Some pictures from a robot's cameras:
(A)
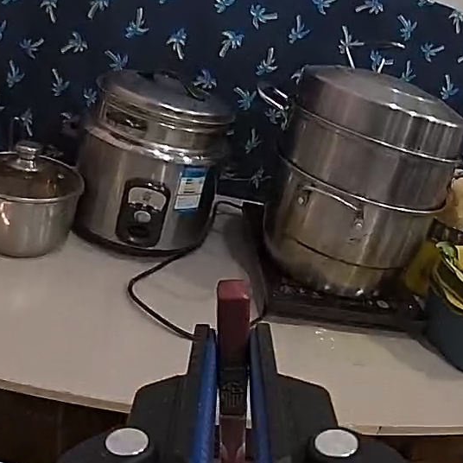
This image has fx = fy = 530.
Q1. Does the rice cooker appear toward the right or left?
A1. left

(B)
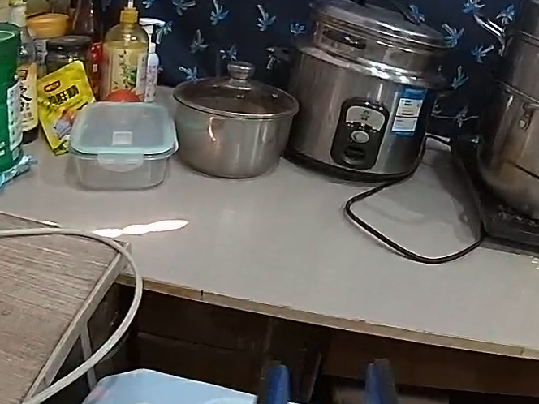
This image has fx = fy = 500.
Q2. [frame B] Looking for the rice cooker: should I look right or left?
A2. right

